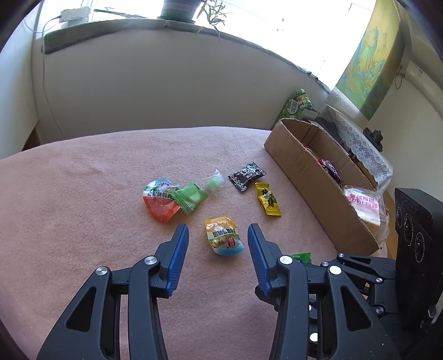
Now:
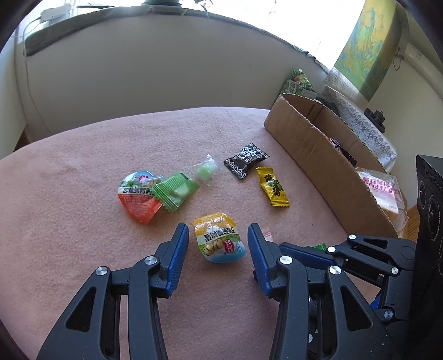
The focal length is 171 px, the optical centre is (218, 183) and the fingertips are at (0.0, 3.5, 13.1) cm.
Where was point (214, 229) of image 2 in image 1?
[220, 228]
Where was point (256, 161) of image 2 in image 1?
[255, 177]
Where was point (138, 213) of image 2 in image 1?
[159, 212]
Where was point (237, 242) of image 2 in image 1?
[237, 240]
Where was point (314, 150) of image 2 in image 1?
[305, 170]
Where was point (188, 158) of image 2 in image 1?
[199, 172]
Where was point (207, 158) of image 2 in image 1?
[216, 173]
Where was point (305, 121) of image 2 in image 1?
[299, 144]
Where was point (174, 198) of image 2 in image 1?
[189, 203]
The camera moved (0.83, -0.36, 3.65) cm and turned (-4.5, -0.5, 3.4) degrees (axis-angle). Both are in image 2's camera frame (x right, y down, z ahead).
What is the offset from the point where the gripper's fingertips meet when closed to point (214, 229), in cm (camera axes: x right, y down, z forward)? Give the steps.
Same point in image 1: (220, 228)
Lens distortion: small
Without the rotation = (220, 228) rotated by (4.5, 0.5, -3.4) degrees = (224, 214)
Disparity in y = 214 − 229 = -15 px
Pixels from centre = 214 − 183 = 31 px
Depth = (focal length × move down − pixels from centre × move ahead) / disparity = (171 × (-0.36) − 31 × 3.65) / (-15) = (-61.56 − 113.15) / (-15) = -174.71 / (-15) = 11.6 cm
Right of the camera = (x − centre x) × depth / focal length = (214 − 218) × 11.6 / 171 = -0.3 cm
Down from the camera = (y − centre y) × depth / focal length = (229 − 183) × 11.6 / 171 = 3.1 cm
Offset = (right, down, depth) − fingertips = (-0.3, 3.1, 11.6) − (0.0, 3.5, 13.1) = (-0.3, -0.4, -1.5) cm
If I closed now, would that point be between the fingertips? yes
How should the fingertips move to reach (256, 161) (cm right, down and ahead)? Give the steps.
Same point in image 1: (255, 177)
Lens distortion: small
Without the rotation = (255, 177) rotated by (4.5, 0.5, -3.4) degrees = (256, 161)
Disparity in x = 256 − 256 = 0 px, too small to triangulate
Estimated depth ≈ 18.4 cm
Right of the camera ≈ 4.2 cm
Down from the camera ≈ -2.5 cm
Offset = (right, down, depth) − fingertips = (4.2, -2.5, 18.4) − (0.0, 3.5, 13.1) = (4.2, -6.0, 5.3) cm
If I closed now, would that point be between the fingertips? no
